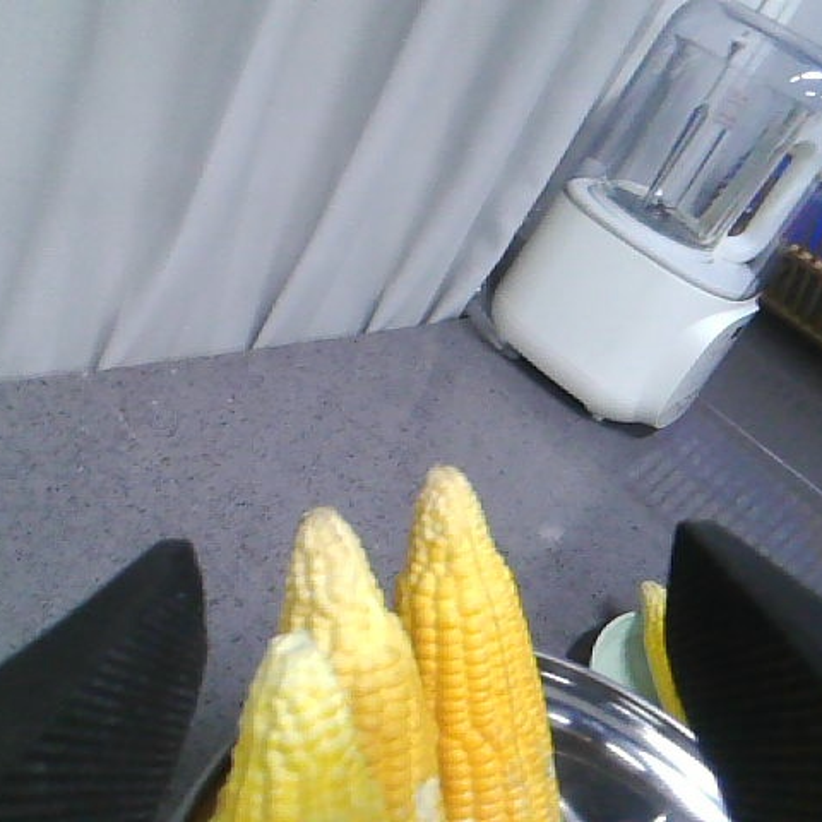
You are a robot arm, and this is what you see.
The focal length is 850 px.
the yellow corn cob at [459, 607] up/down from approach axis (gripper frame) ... down: 79mm
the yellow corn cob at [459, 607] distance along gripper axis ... 99mm
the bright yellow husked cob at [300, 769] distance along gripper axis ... 25mm
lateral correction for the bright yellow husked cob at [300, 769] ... left
